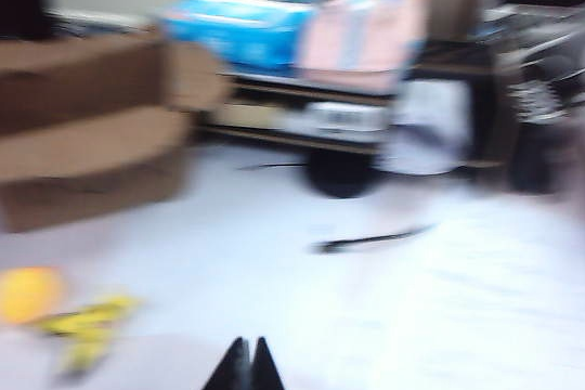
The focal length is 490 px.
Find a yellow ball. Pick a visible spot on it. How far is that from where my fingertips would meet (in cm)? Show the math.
Where the fingertips would meet: pixel (253, 344), depth ≈ 9.6 cm
Yellow ball: pixel (23, 295), depth ≈ 40.5 cm
Forward = object depth − fingertip depth = 40.5 − 9.6 = 30.9 cm
Right of the fingertips ≈ -21.7 cm
Down from the fingertips ≈ 8.0 cm
Distance = √(forward² + right² + down²) = √(30.9² + (-21.7)² + 8.0²) = 38.6 cm
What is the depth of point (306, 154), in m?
0.62
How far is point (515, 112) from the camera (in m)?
0.58
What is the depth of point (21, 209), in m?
0.49
